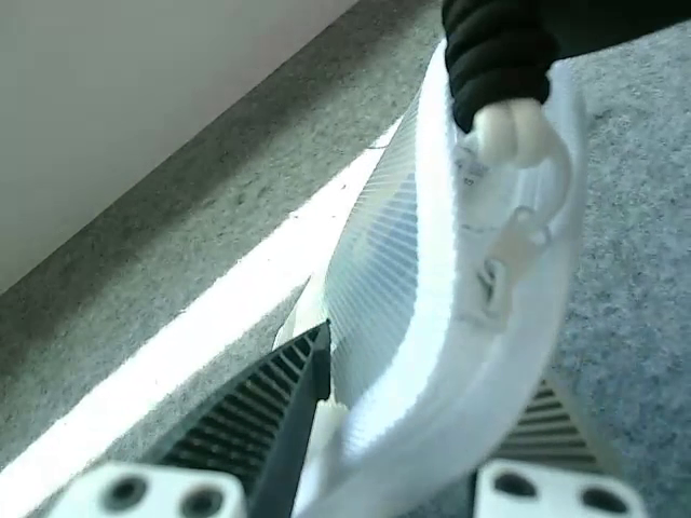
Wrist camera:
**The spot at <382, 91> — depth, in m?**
That's 0.411 meters.

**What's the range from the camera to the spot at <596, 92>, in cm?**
It's roughly 31.8 centimeters from the lens.

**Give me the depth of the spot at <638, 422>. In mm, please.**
About 205 millimeters.

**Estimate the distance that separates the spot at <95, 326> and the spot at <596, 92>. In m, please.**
I'd say 0.396 meters.

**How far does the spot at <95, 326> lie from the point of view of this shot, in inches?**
It's about 14.9 inches away.

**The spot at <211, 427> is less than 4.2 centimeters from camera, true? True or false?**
False

